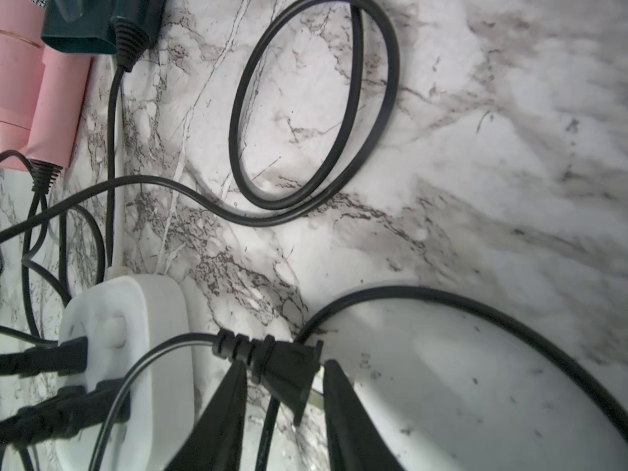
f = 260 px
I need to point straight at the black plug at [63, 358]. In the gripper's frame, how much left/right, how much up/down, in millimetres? left: 126 and down: 40
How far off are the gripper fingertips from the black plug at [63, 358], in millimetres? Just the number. 137
